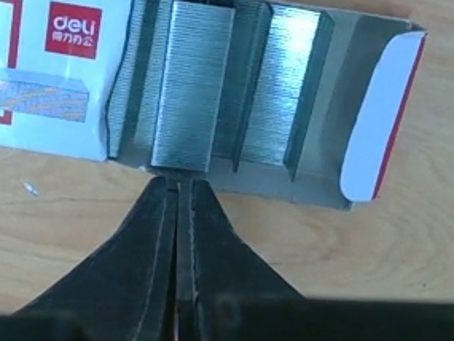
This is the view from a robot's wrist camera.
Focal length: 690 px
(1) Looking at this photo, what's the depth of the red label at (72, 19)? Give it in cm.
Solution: Looks like 13.5 centimeters.
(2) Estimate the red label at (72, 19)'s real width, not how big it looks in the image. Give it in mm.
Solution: My estimate is 10 millimeters.
